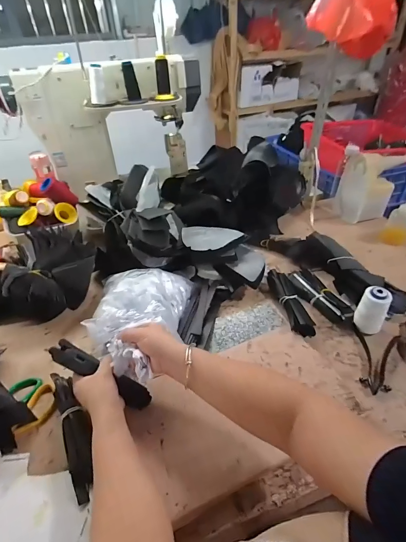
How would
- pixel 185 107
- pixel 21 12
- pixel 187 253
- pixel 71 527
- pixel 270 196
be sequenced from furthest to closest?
pixel 21 12 → pixel 185 107 → pixel 270 196 → pixel 187 253 → pixel 71 527

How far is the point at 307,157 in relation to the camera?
0.960m

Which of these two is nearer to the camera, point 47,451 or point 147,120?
point 47,451

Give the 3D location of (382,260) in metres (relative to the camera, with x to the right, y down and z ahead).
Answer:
(0.485, -0.027, 0.818)

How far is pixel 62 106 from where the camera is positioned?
914 mm

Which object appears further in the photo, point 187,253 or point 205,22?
point 205,22

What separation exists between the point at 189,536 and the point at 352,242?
0.800m

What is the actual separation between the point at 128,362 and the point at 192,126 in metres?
2.312

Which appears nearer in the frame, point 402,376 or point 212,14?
point 402,376

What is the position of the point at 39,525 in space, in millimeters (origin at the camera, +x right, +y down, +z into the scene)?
(-219, 341, 405)

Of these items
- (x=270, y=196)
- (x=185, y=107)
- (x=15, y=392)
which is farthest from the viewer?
(x=185, y=107)

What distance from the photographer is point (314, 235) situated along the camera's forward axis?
81.1cm

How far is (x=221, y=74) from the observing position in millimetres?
1991

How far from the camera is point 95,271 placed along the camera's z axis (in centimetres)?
81.5

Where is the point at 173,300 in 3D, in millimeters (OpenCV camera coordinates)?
(-66, 66, 676)

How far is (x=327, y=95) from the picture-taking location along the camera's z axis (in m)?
0.867

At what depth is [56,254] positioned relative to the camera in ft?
2.349

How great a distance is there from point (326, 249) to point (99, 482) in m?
0.685

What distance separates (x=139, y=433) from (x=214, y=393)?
156mm

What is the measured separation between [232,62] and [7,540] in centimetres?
229.8

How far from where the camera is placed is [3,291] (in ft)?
2.174

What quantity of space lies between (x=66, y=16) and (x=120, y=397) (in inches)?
89.18

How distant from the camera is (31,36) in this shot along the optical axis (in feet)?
5.959
